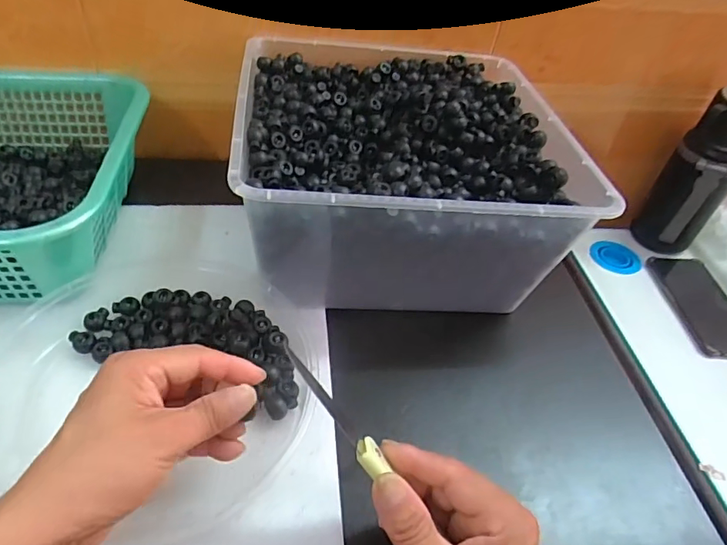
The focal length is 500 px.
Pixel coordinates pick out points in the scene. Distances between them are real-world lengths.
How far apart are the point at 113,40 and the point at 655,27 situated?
674 millimetres

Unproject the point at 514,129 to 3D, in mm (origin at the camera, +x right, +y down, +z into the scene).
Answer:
(146, -139, 503)

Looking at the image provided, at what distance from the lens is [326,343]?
1.412 feet

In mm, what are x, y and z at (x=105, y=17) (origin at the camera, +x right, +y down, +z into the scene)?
(-272, -269, 511)

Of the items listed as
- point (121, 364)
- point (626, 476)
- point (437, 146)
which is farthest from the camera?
point (437, 146)

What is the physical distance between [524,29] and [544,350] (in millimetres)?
368

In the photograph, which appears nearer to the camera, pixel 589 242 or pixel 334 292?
pixel 334 292

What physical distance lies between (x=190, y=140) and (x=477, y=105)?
340mm

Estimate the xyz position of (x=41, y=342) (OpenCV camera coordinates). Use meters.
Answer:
(-0.251, 0.054, 0.374)

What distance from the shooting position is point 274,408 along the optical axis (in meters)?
0.364

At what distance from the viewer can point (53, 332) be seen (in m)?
0.384

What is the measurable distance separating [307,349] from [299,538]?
5.72 inches

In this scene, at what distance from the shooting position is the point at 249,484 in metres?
0.335

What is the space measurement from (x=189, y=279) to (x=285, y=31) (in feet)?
0.980

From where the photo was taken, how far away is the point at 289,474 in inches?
13.41

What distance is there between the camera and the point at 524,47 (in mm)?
602

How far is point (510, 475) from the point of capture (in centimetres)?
37.7

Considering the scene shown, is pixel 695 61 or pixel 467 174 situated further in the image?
pixel 695 61

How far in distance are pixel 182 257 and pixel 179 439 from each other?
10.15 inches

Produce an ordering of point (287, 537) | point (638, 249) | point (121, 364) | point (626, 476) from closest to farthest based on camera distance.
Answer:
point (121, 364), point (287, 537), point (626, 476), point (638, 249)

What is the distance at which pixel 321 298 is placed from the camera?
465 mm

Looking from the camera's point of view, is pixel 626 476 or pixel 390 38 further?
pixel 390 38

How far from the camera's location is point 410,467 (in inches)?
11.37
